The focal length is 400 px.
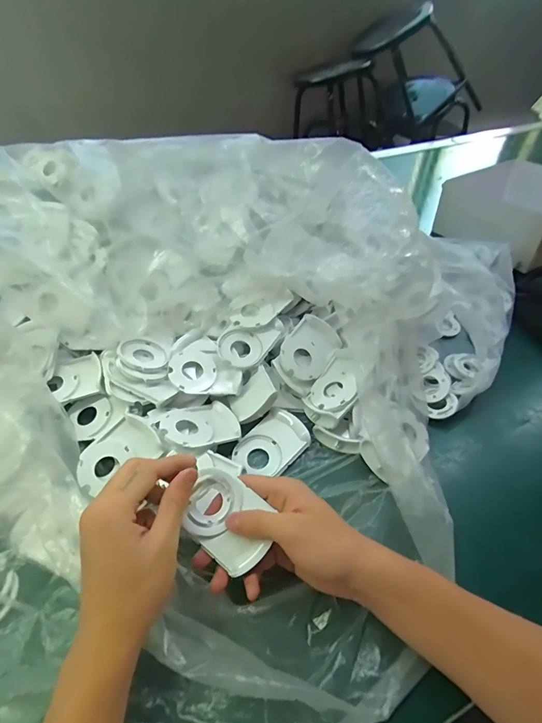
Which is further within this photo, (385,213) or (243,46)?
(243,46)

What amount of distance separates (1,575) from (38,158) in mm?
555

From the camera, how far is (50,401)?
0.389m

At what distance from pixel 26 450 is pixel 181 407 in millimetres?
153

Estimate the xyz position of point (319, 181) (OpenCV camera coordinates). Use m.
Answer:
(0.059, -0.219, 0.483)

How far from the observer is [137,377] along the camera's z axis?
16.69 inches

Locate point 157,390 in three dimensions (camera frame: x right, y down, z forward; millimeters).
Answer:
(-122, 31, 425)

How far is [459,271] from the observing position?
0.559 metres

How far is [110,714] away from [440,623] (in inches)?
8.53

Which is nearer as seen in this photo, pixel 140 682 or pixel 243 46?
pixel 140 682

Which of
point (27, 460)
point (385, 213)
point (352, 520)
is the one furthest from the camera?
point (385, 213)

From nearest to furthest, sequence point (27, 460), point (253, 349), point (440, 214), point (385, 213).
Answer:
point (27, 460), point (385, 213), point (253, 349), point (440, 214)

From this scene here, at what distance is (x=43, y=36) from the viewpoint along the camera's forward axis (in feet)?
5.148

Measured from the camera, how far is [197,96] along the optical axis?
1.778 m

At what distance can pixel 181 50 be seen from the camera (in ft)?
5.456

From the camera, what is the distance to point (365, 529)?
1.198 ft

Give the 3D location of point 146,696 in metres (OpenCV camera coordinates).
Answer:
(-0.089, 0.239, 0.283)

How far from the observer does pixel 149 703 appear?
281 millimetres

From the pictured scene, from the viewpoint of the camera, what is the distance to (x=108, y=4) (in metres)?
1.539

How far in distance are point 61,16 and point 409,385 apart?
1991mm

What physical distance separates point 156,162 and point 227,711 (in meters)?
0.603

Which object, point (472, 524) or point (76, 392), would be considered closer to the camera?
point (472, 524)

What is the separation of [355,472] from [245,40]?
1.867m
